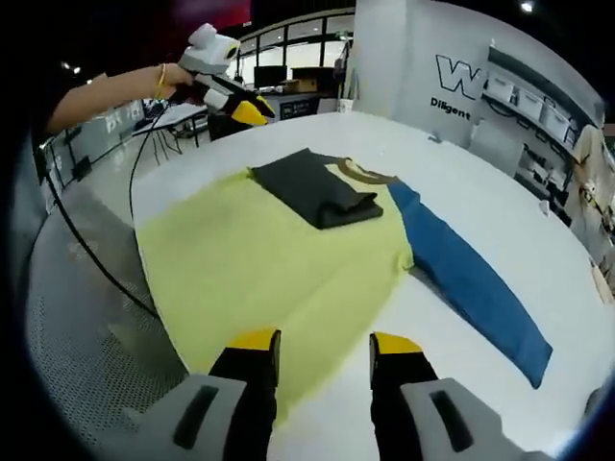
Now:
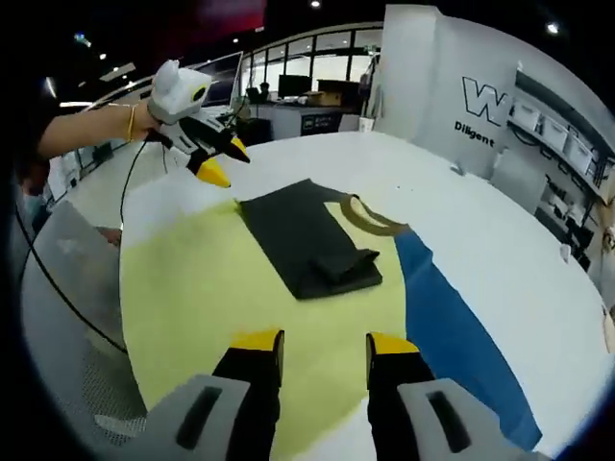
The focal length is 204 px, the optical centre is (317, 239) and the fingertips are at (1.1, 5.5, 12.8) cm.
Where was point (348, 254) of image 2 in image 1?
[350, 196]
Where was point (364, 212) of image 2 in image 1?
[359, 170]
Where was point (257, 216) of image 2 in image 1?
[268, 177]
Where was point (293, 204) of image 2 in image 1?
[298, 166]
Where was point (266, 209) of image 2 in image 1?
[276, 171]
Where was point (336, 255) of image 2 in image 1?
[341, 197]
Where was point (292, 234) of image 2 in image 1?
[302, 187]
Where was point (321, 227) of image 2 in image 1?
[324, 180]
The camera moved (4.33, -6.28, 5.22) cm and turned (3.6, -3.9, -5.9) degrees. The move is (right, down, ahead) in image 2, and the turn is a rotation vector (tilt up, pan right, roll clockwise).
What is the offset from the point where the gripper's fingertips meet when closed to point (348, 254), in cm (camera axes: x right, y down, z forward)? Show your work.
Match in image 1: (350, 196)
Lens distortion: small
Corrected for the turn = (350, 196) rotated by (-3.6, 3.9, 5.9) degrees = (368, 213)
Parallax in y = 213 - 254 = -41 px
Pixels from centre = 213 - 239 = -26 px
Depth = (focal length * move down - pixels from centre * move ahead) / parallax = (204 * (-6.28) - (-26) * 5.22) / (-41) = (-1281.12 - (-135.72)) / (-41) = -1145.4 / (-41) = 27.9 cm
Right of the camera = (x - centre x) * depth / focal length = (348 - 317) * 27.9 / 204 = 4.2 cm
Down from the camera = (y - centre y) * depth / focal length = (254 - 239) * 27.9 / 204 = 2.1 cm
From the fingertips = (right, down, depth) - fingertips = (4.2, 2.1, 27.9) - (1.1, 5.5, 12.8) = (3.1, -3.4, 15.1) cm
Between the fingers? no
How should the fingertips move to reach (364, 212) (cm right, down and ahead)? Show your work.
Match in image 1: (359, 170)
Lens distortion: too large to triangulate
Depth by eye ~ 35.3 cm
Right of the camera ~ 8.3 cm
Down from the camera ~ -4.8 cm
From the fingertips = (right, down, depth) - fingertips = (8.3, -4.8, 35.3) - (1.1, 5.5, 12.8) = (7.2, -10.3, 22.5) cm
Between the fingers? no
